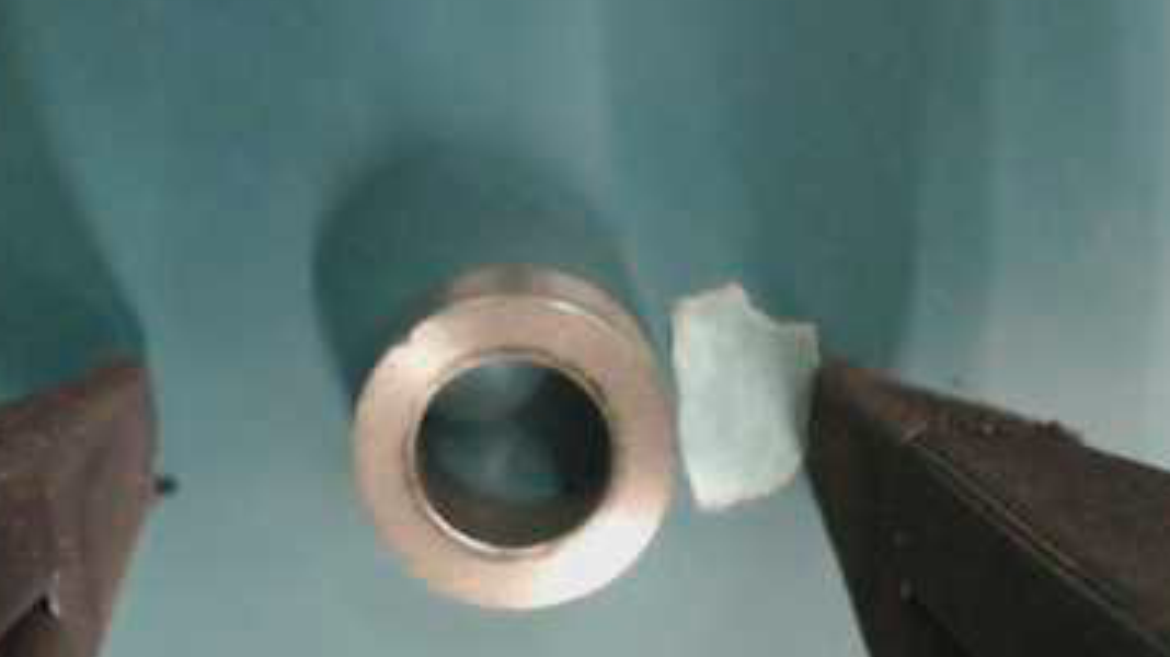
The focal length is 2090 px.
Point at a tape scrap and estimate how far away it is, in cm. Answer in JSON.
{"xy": [741, 395], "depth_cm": 16.5}
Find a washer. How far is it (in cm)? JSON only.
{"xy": [514, 438], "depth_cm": 16.7}
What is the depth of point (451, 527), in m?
0.159
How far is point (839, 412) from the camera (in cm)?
15.8
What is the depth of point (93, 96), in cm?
15.8
